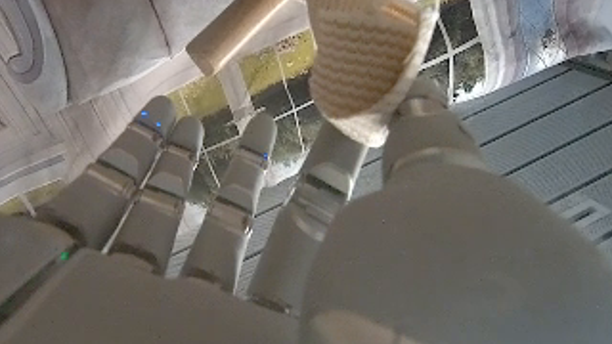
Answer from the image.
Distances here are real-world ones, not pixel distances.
A straight line from the spot at pixel [83, 119] to the spot at pixel [502, 129] would be 1955 millimetres long.
From where the picture was taken, the spot at pixel [452, 88] is about 996 millimetres away.
The spot at pixel [10, 4] is at a depth of 576 millimetres.
The estimated depth of the spot at pixel [102, 58] from the camera is 655 millimetres.
In the real scene, the spot at pixel [10, 4] and the spot at pixel [582, 172] are separated by 2006 millimetres, point to point.
The spot at pixel [582, 172] appears at a camera distance of 1892 millimetres.
